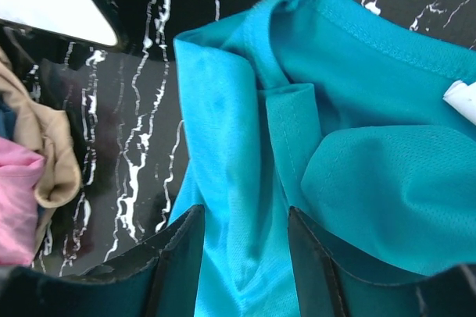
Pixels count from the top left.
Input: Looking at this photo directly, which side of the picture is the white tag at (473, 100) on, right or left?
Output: right
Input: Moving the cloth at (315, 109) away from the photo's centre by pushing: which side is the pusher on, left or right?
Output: left
